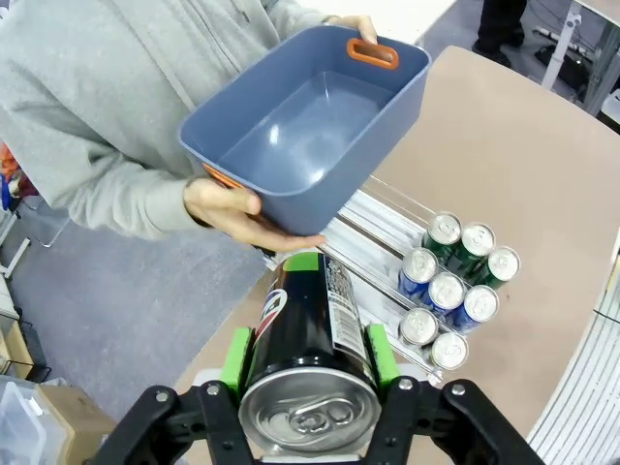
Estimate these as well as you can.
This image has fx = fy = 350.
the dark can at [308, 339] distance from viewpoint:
0.12 metres.
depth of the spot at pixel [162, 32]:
0.39 metres.
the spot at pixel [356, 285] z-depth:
0.62 metres.
